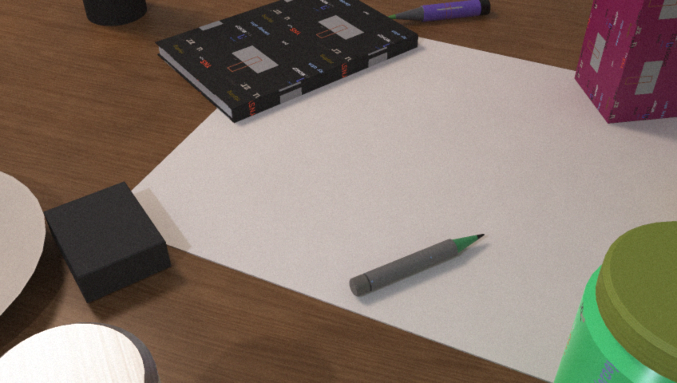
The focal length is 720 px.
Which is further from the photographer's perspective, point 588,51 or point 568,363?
point 588,51

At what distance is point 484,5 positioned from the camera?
70.9 centimetres

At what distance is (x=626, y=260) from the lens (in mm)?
256

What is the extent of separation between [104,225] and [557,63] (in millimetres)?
421

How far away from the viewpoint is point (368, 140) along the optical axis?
0.56 m

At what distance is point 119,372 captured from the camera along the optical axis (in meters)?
0.26

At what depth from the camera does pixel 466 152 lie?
55.0 centimetres

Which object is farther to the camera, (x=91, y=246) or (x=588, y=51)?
(x=588, y=51)

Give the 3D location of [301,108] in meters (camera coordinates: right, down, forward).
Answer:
(-0.031, -0.069, 0.595)

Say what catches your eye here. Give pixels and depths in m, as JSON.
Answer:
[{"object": "marker", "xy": [445, 11], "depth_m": 0.702}, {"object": "book", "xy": [283, 52], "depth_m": 0.639}, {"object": "box", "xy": [107, 241], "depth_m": 0.445}]

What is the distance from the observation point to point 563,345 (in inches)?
16.28

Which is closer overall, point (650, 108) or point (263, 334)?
point (263, 334)

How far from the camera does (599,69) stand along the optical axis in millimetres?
581

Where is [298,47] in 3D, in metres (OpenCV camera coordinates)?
(-0.036, -0.130, 0.645)

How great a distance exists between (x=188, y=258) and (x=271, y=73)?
0.21 m

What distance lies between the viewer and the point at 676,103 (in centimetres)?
57.3

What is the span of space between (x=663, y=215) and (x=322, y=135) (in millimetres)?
256

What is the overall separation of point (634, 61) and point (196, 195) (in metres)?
0.34
